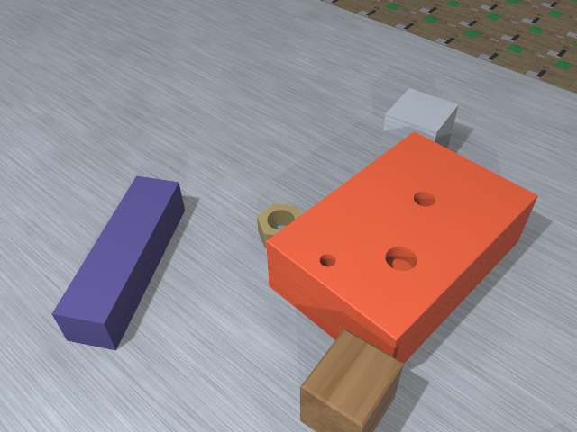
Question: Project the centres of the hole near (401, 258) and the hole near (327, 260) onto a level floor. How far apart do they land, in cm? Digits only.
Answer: 3.7

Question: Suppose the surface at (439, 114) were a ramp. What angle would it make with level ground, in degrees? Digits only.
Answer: 0

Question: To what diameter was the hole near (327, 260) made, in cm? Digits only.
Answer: 0.8

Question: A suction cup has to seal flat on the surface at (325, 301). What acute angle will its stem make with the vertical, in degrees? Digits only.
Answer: 90

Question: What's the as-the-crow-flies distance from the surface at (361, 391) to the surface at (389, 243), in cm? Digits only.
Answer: 8.2

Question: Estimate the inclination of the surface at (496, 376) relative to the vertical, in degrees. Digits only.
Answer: 90

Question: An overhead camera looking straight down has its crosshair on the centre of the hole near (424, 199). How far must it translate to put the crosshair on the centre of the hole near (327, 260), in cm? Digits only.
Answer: 7.0

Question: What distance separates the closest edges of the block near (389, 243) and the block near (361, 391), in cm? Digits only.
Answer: 0.6

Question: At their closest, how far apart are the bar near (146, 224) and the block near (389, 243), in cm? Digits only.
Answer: 6.7

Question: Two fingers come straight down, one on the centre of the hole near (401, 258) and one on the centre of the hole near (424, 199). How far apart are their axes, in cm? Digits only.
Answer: 4.6

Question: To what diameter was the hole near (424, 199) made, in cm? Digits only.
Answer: 1.2

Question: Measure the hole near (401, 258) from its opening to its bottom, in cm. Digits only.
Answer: 1.0

